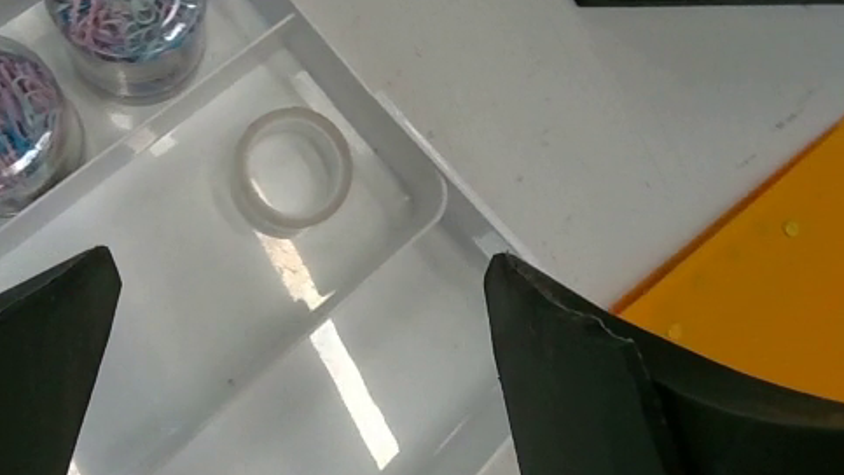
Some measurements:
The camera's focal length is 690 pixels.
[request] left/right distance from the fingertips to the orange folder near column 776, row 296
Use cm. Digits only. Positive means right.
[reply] 22.4
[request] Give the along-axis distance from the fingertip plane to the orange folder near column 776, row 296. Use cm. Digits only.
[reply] 9.0
